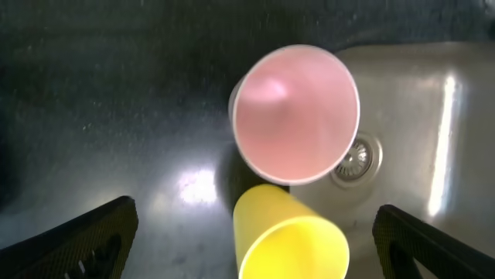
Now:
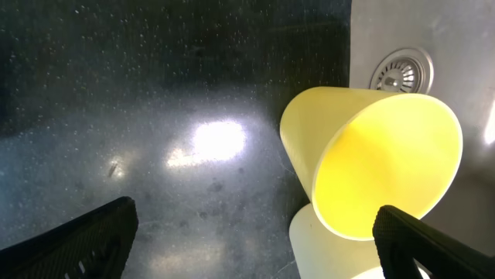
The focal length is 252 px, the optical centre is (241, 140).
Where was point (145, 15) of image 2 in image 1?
[130, 131]
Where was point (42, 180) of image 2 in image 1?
hidden
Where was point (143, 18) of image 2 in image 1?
[128, 133]
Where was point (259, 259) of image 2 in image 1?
out of view
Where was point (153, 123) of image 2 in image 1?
hidden
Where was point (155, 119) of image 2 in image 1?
hidden
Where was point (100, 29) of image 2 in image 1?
[94, 140]
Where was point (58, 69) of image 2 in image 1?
[56, 168]
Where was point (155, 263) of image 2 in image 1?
out of view
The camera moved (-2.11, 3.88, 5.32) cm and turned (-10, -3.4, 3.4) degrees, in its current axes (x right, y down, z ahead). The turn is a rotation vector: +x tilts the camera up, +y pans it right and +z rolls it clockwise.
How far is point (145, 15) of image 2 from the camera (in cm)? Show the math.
In image 1: (130, 131)
Lens distortion: small
Without the rotation = (130, 131) rotated by (10, 3.4, -3.4) degrees = (144, 93)
Disparity in y = 93 - 15 = 78 px
Pixels from centre = 93 - 140 = -47 px
Depth = (focal length * move down - pixels from centre * move ahead) / disparity = (252 * 3.88 - (-47) * 5.32) / 78 = (977.76 - (-250.04)) / 78 = 1227.8 / 78 = 15.7 cm
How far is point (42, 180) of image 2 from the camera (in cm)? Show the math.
In image 1: hidden, so can't triangulate
Depth: about 16.9 cm
